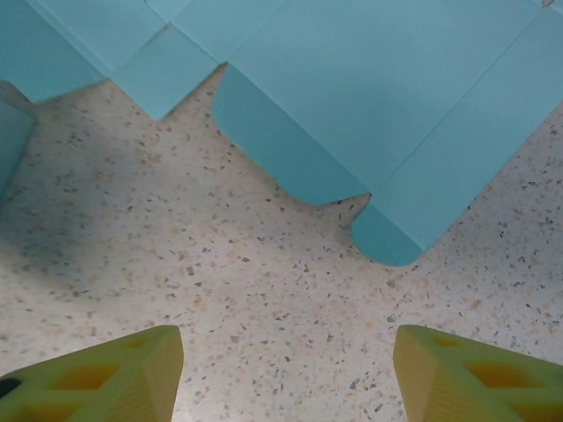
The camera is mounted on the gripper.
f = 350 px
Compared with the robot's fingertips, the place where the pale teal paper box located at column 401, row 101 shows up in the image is higher.
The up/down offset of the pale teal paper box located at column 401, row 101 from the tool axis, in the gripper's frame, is 46 millimeters up.
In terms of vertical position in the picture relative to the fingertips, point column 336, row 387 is further down.
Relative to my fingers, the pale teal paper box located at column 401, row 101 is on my right.
